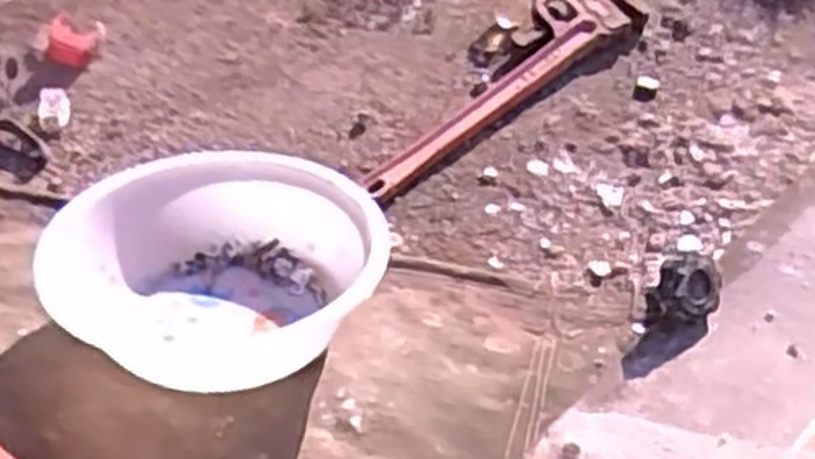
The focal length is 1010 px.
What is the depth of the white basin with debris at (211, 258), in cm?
79.7
